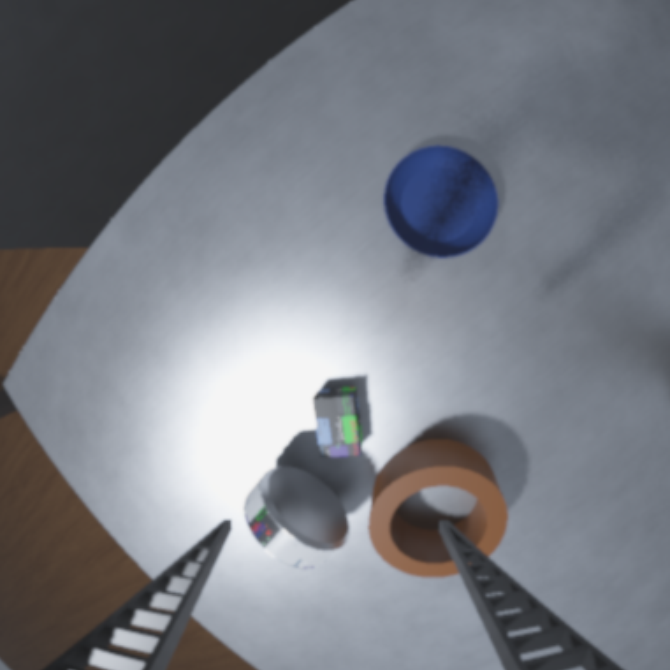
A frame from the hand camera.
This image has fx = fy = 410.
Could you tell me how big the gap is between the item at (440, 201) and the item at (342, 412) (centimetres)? 11.4 cm.
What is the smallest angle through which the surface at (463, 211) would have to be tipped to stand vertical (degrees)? 90 degrees.
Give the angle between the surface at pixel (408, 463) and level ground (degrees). 90 degrees.
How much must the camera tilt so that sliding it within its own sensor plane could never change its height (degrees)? 13 degrees.
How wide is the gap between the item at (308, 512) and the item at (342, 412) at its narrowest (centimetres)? 2.8 cm.
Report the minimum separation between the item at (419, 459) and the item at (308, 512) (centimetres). 1.7 cm.
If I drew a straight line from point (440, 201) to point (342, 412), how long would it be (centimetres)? 17.4 cm.
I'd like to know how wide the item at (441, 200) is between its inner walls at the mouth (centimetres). 7.9 cm.
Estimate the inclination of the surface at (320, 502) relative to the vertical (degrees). 0 degrees.
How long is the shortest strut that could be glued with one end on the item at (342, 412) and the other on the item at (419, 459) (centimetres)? 2.5 cm.
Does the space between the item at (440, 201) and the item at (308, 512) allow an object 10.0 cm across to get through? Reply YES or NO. YES.
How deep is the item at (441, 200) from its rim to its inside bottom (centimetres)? 1.7 cm.
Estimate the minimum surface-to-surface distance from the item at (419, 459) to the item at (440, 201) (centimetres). 14.4 cm.
